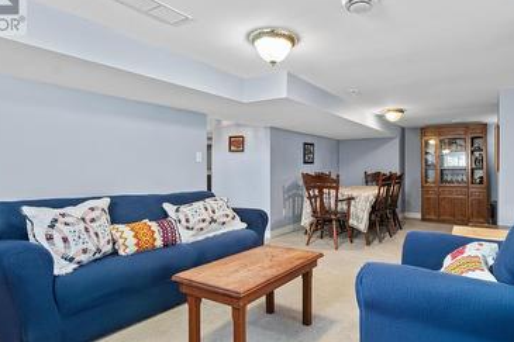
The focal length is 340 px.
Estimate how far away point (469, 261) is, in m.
1.65
